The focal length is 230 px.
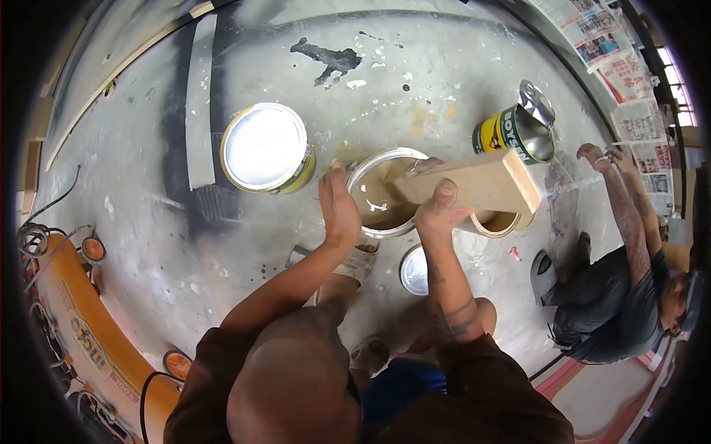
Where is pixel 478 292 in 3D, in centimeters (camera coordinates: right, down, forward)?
(37.2, 24.1, 65.1)

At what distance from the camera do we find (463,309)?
31.5 cm

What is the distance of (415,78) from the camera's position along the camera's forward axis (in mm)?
569

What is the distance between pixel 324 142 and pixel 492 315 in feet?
2.057

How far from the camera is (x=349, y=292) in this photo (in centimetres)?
52.7

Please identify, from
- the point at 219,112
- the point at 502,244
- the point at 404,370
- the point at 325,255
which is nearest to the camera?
the point at 325,255

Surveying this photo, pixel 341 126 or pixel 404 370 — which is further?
pixel 341 126

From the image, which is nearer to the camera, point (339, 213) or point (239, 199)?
point (339, 213)

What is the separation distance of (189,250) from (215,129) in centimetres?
36.9

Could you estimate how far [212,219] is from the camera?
0.537 meters

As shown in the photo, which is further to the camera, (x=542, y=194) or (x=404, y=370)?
(x=542, y=194)

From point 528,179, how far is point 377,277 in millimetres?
526

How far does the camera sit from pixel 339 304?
19.06 inches

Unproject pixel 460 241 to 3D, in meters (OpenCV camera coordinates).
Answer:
(0.283, 0.067, 0.630)

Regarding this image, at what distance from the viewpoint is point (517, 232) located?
64.5 cm

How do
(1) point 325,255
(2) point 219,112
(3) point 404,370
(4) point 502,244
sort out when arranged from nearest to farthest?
1. (1) point 325,255
2. (3) point 404,370
3. (2) point 219,112
4. (4) point 502,244

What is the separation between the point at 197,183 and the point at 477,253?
868 mm

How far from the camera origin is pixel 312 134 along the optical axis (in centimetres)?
55.2

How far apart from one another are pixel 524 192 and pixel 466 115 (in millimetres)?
591

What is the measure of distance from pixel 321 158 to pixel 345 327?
48.1 centimetres

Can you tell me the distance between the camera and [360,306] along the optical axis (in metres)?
0.622

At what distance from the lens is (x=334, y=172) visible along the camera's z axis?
32.6 centimetres

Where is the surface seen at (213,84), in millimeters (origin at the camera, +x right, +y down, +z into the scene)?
(-465, -412, 491)
